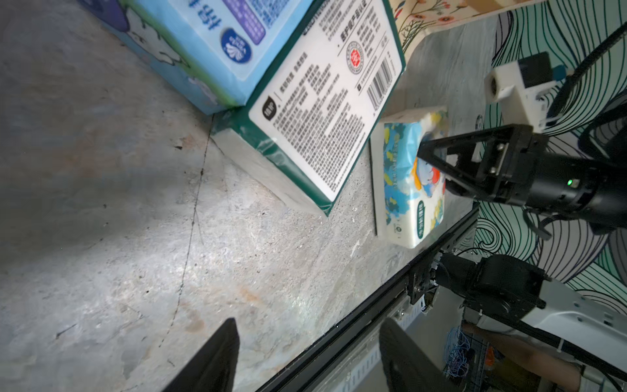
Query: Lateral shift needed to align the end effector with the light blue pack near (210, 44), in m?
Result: Left by 0.040m.
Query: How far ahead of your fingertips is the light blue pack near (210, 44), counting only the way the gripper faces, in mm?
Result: 45mm.
